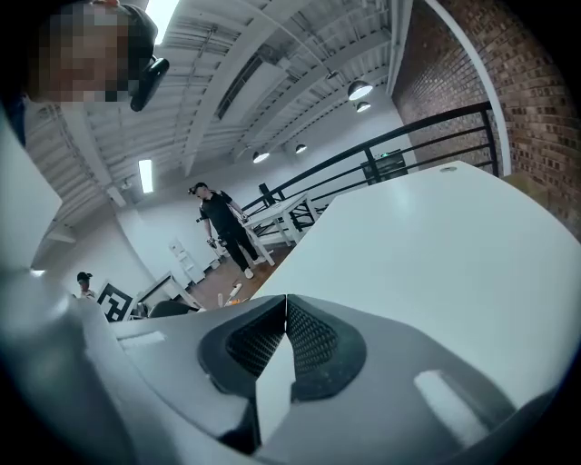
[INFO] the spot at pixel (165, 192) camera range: 265cm.
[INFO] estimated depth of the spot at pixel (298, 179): 176cm.
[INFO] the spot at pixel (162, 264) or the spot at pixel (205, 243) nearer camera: The spot at pixel (162, 264).
